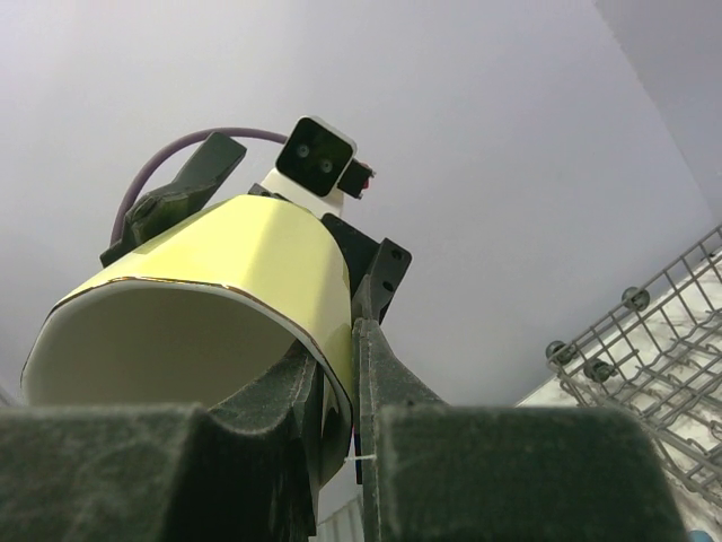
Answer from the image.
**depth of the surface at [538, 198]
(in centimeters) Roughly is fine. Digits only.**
68

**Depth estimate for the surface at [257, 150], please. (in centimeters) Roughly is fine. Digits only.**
62

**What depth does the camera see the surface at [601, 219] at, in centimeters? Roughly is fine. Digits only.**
70

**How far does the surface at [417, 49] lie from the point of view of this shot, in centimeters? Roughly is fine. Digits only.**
64

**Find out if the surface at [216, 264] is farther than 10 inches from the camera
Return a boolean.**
False

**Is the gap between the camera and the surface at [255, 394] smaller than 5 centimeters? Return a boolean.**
False

